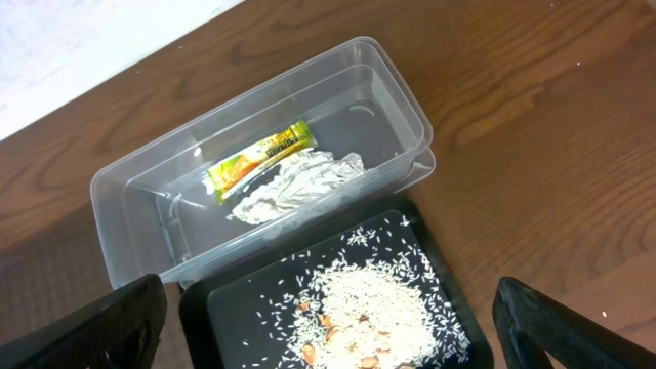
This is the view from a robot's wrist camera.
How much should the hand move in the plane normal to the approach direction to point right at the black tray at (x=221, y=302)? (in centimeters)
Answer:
left 11.8 cm, down 20.9 cm
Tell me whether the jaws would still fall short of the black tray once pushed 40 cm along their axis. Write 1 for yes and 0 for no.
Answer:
0
